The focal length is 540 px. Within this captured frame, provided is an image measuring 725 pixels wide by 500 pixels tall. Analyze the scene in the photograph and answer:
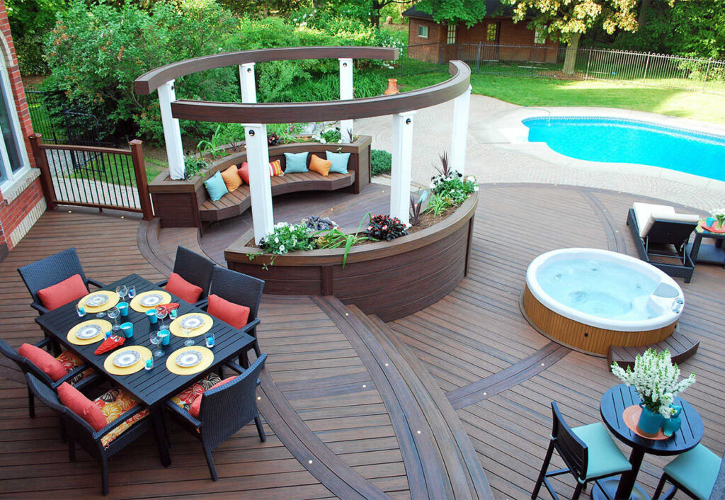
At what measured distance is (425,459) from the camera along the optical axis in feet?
13.8

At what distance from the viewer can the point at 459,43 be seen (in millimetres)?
26516

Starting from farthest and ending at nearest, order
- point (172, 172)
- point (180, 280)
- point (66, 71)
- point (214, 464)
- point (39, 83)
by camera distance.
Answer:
point (39, 83)
point (66, 71)
point (172, 172)
point (180, 280)
point (214, 464)

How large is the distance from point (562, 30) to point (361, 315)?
19.5 meters

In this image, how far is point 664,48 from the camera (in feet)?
83.6

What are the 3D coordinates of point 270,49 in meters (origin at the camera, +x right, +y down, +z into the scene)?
(-1.66, -3.60, 9.69)

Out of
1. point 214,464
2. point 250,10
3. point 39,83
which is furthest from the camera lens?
point 250,10

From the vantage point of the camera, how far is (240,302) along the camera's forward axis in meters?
5.13

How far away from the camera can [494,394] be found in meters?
5.77

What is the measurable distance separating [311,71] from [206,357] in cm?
1545

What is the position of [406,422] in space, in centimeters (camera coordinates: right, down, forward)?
(37, 146, 455)

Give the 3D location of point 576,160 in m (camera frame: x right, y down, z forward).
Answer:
(5.45, -2.28, 13.72)

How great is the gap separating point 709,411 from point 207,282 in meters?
5.37

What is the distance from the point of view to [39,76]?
1962 centimetres

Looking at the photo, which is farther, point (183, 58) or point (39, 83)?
point (39, 83)

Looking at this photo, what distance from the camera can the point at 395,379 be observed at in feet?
16.5

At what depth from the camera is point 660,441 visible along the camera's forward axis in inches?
159

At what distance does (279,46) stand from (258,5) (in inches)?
314

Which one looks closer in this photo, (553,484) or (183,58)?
(553,484)

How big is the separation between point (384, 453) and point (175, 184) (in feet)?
18.1

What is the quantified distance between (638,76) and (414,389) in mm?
22723

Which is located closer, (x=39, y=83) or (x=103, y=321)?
(x=103, y=321)

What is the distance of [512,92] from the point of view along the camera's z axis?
20531 millimetres
